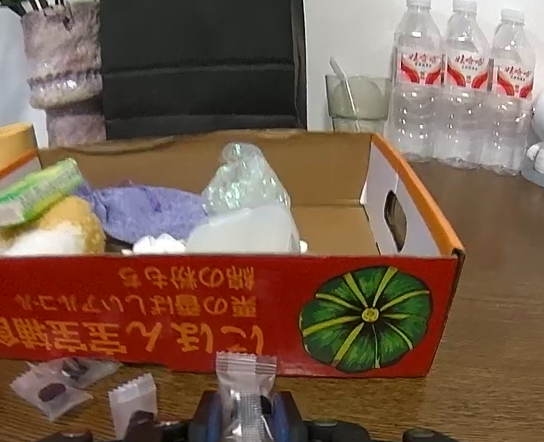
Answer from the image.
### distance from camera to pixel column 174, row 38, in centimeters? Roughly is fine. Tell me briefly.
The range from the camera to pixel column 174, row 38 is 51 centimeters.

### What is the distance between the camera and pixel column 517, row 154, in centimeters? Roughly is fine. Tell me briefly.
Pixel column 517, row 154 lies at roughly 54 centimeters from the camera.

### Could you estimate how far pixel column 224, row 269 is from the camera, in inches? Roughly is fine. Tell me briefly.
Relative to the camera, pixel column 224, row 269 sits at a depth of 7 inches.

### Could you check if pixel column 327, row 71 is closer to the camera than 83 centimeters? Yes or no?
yes

